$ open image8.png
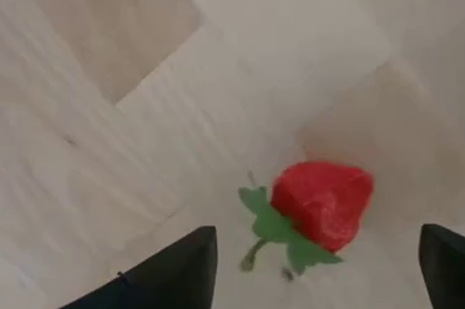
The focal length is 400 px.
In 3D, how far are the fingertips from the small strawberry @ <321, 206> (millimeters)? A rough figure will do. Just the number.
13
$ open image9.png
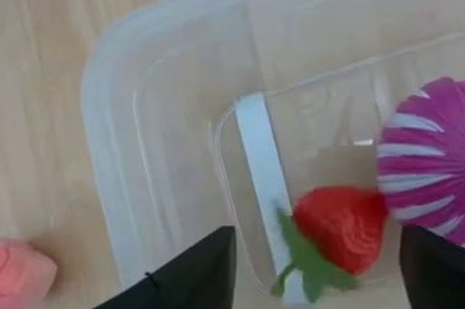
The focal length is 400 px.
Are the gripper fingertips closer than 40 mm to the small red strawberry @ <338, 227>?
yes
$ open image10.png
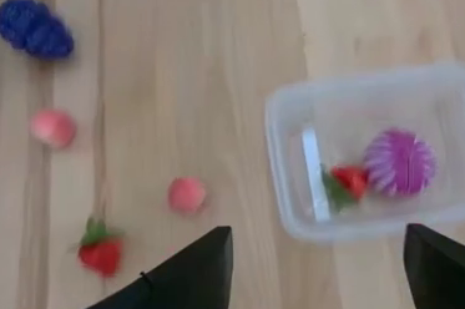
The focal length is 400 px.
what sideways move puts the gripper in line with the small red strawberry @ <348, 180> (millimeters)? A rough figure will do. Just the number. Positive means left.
-44
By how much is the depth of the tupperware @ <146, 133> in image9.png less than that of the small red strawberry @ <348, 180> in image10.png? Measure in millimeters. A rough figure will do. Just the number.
150
